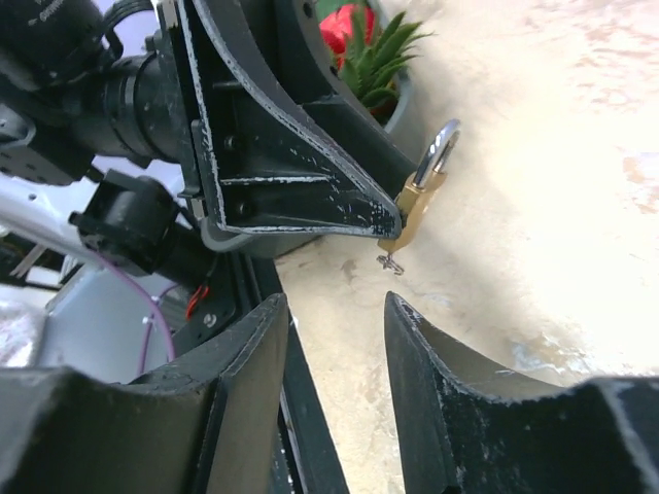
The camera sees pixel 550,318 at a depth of 23.4 centimeters.
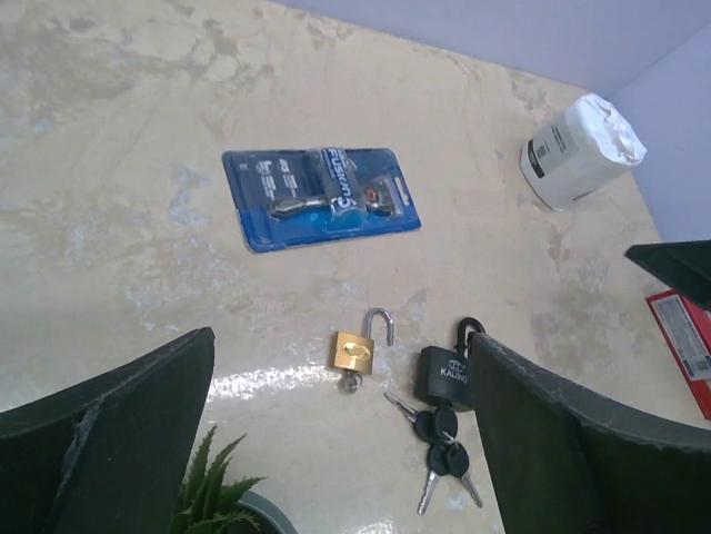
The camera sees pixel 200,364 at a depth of 13.5 centimeters.
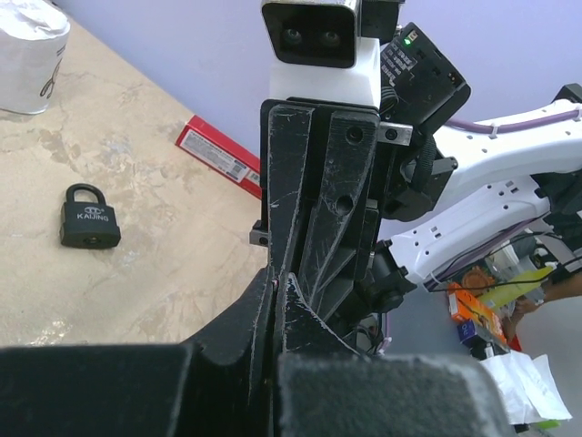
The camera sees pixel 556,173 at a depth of 39.6 centimeters.
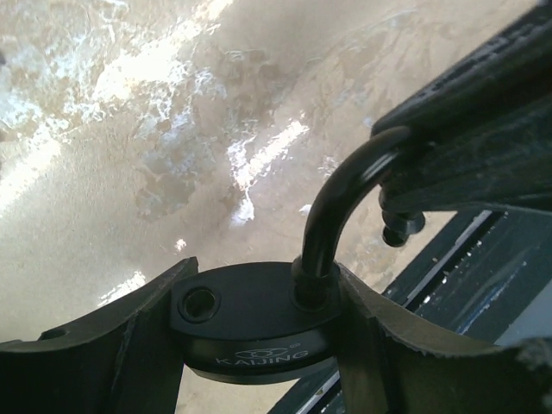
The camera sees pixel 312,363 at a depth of 10.4 centimeters.
